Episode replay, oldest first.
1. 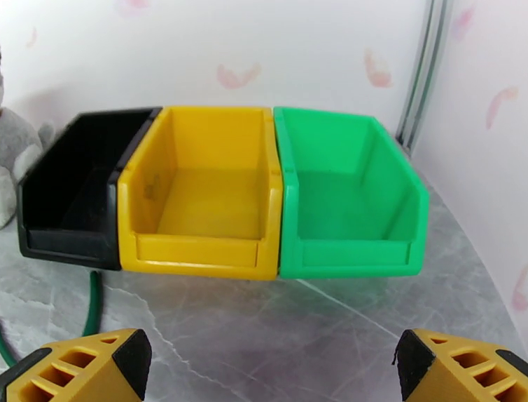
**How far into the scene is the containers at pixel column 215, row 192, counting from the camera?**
12.4 inches

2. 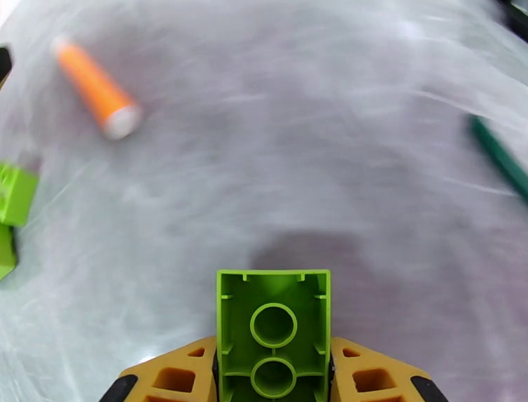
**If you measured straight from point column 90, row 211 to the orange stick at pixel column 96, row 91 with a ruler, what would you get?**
2.4 inches

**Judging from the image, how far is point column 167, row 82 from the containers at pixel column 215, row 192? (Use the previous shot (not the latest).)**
8.5 inches

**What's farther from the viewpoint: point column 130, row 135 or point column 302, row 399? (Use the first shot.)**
Point column 130, row 135

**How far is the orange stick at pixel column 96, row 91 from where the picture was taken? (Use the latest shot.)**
4.9 inches

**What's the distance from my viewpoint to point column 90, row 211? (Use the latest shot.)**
4.9 inches

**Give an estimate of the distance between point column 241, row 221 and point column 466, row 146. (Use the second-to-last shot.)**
13.4 inches

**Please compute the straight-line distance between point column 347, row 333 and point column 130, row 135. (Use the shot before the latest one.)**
11.9 inches

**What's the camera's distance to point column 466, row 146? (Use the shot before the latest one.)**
13.8 inches

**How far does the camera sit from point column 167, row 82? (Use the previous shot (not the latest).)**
16.0 inches

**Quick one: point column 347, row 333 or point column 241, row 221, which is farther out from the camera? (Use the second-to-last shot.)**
Point column 241, row 221

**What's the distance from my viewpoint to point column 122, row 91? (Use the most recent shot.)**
5.4 inches

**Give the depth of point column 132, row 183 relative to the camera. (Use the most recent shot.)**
4.8 inches

